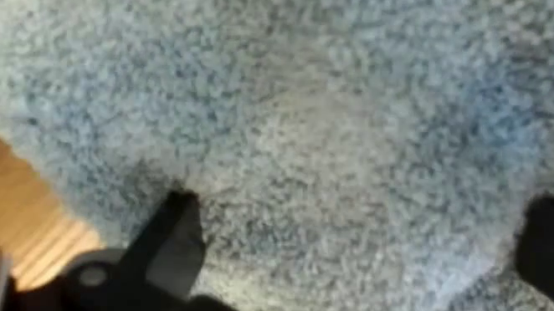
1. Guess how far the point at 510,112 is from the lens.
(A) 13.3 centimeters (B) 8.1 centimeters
A
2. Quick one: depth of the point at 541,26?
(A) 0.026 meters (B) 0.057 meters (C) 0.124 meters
C
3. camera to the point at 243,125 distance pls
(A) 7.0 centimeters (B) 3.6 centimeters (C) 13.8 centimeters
C
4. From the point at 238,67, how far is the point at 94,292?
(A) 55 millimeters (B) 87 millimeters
A
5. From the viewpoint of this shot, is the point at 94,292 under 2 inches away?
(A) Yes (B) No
B
